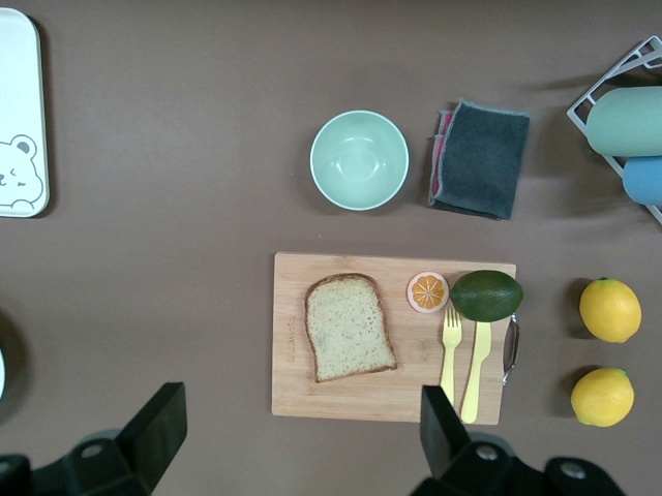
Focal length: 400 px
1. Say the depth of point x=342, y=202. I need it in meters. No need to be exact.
0.51 m.
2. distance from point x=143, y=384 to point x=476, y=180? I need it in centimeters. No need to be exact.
55 cm.
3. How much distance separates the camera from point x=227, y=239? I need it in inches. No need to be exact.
22 in.
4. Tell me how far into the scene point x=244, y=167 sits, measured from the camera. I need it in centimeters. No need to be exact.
54 cm.
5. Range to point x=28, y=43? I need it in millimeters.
519 mm.
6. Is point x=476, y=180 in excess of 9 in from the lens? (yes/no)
Yes.
